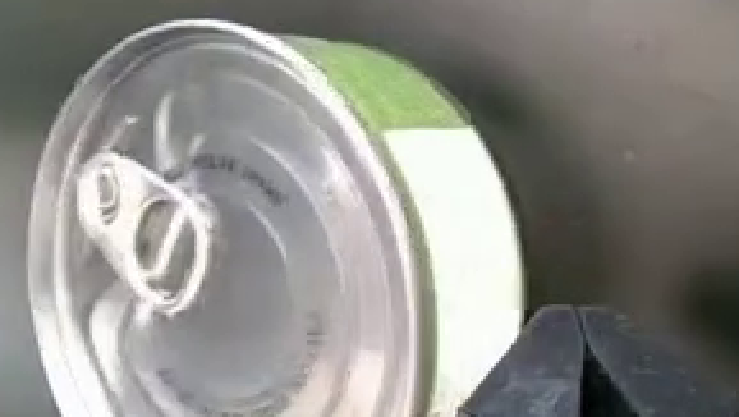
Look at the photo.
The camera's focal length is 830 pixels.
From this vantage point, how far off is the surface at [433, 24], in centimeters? ~14.2 centimeters
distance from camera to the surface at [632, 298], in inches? ~4.9 inches
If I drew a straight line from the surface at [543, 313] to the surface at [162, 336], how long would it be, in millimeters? ~67 millimeters
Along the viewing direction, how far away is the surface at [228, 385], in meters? ~0.132 meters
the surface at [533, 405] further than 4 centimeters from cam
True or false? True
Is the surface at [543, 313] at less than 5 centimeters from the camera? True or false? False
